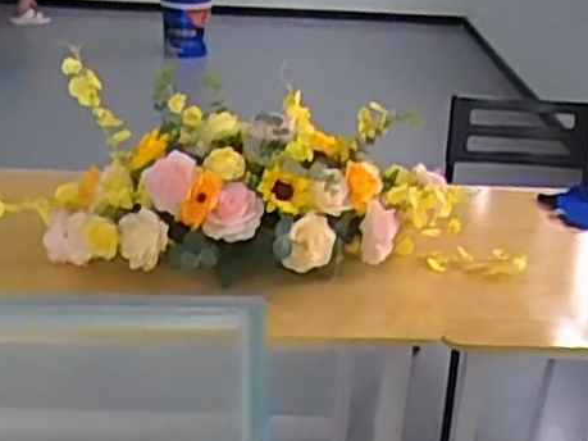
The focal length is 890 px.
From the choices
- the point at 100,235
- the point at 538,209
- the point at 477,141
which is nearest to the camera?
the point at 100,235

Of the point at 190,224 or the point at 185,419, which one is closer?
the point at 190,224

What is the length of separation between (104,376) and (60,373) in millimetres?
94

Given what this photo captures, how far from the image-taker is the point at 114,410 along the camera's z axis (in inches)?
79.02

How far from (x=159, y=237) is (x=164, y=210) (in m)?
0.043

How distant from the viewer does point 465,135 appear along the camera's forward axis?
230.8 cm

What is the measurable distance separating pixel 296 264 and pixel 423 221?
0.232 m

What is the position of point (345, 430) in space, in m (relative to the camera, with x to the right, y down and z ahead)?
(0.117, 0.477, 2.031)

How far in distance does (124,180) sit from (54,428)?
2.949 ft

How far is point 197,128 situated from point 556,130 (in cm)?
125.0

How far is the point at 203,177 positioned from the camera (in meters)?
1.301

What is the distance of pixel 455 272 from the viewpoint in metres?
1.446

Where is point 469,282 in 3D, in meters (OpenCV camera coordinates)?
(0.281, 0.099, 1.424)

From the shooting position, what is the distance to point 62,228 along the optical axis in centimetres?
139.5

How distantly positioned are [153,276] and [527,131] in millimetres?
1332

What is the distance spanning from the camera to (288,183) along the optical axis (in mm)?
1330

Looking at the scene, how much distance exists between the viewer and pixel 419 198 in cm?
143.0

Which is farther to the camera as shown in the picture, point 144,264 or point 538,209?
point 538,209

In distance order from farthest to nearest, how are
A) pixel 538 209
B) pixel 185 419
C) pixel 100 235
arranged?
1. pixel 185 419
2. pixel 538 209
3. pixel 100 235

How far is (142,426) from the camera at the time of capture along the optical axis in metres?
2.043

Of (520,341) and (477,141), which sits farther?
(477,141)

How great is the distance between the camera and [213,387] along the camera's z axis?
76.79 inches

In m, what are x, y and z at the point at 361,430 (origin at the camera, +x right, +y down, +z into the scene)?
(0.156, 0.481, 2.047)
